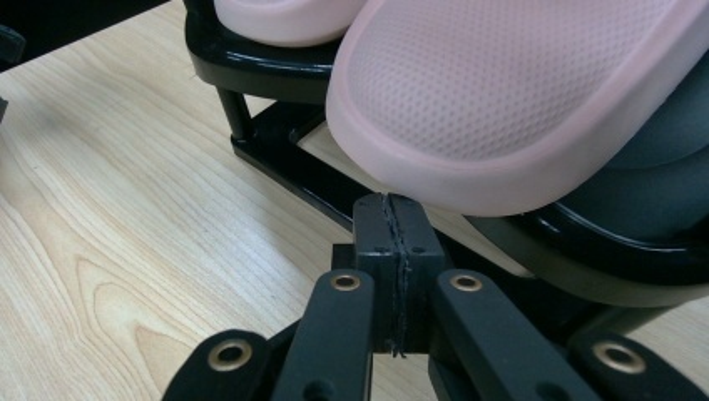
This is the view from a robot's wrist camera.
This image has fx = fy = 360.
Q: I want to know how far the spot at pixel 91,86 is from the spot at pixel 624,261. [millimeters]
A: around 434 millimeters
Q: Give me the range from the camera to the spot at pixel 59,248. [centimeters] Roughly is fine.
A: around 24 centimeters
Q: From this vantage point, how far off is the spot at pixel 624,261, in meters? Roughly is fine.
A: around 0.10 meters
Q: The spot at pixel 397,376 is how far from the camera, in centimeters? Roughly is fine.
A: around 18 centimeters
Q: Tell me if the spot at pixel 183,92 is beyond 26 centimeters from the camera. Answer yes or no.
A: yes
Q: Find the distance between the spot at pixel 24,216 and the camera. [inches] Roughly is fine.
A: around 10 inches
